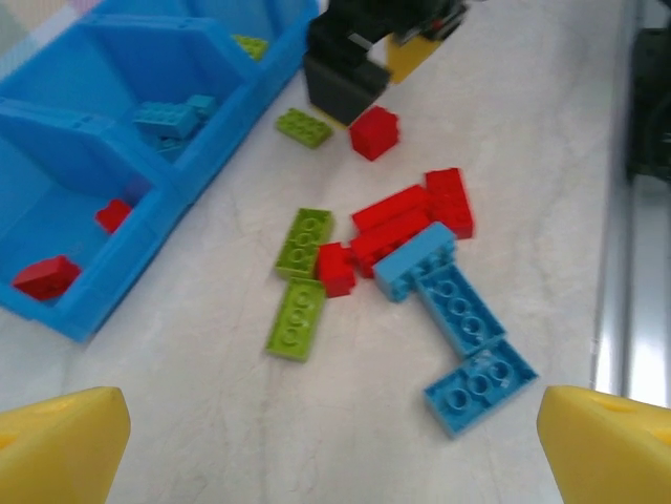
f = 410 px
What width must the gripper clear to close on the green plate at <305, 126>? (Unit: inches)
approximately 1.3 in

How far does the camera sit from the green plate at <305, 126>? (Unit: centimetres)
approximately 44.3 cm

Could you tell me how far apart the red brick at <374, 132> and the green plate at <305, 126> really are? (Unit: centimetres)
approximately 9.2 cm

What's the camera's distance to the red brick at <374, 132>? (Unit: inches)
approximately 15.2 in

